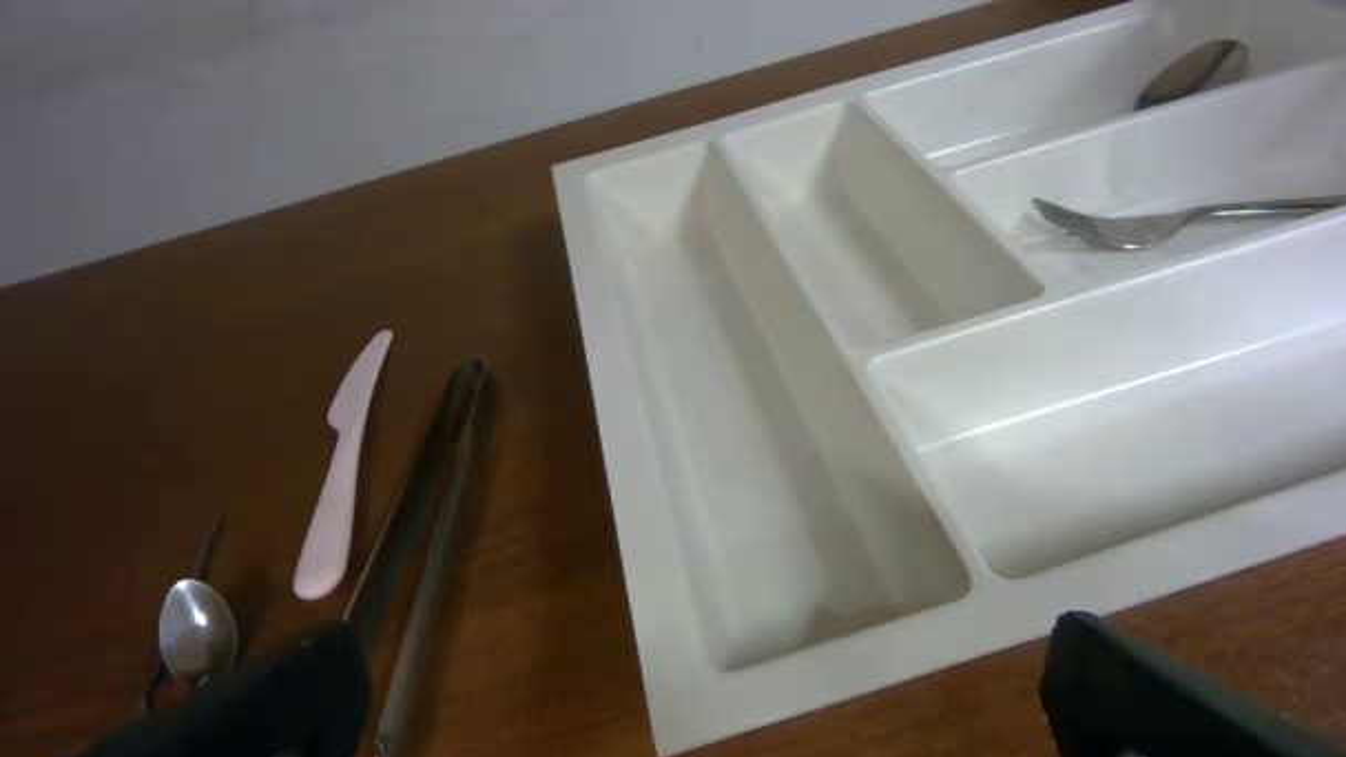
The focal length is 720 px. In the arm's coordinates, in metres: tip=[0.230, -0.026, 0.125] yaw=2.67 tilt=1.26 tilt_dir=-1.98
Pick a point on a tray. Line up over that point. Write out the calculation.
Tray: at (966, 428)
Where the gripper would land: below the image
Gap right in the image ≈ 0.077 m
Gap up in the image ≈ 0.148 m
Image right, in the arm's axes = (cos(yaw), sin(yaw)) = (cos(2.67), sin(2.67)) = (-0.891, 0.454)
Image up, in the arm's axes = (-sin(yaw), cos(yaw)) = (-0.454, -0.891)
Move = gap right × image right + gap up × image up = 0.077 × (-0.891, 0.454) + 0.148 × (-0.454, -0.891) = (-0.136, -0.097) m
Target = tip + move = (0.230, -0.026) + (-0.136, -0.097) = (0.094, -0.123) m
Distance to move = √((-0.136)² + (-0.097)²) = 0.167 m
Lined up to begin with (within 0.02 m)? 0.167 ≥ 0.02, so no
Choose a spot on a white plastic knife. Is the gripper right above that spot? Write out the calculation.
White plastic knife: at (322, 563)
Where the gripper would land: below the image
Gap right in the image ≈ -0.185 m
Gap up in the image ≈ 0.117 m
Image right, in the arm's axes = (cos(yaw), sin(yaw)) = (cos(2.67), sin(2.67)) = (-0.891, 0.454)
Image up, in the arm's axes = (-sin(yaw), cos(yaw)) = (-0.454, -0.891)
Move = gap right × image right + gap up × image up = -0.185 × (-0.891, 0.454) + 0.117 × (-0.454, -0.891) = (0.112, -0.188) m
Target = tip + move = (0.230, -0.026) + (0.112, -0.188) = (0.342, -0.214) m
Distance to move = √(0.112² + (-0.188)²) = 0.219 m
Lined up (within 0.02 m)? 0.219 ≥ 0.02, so no
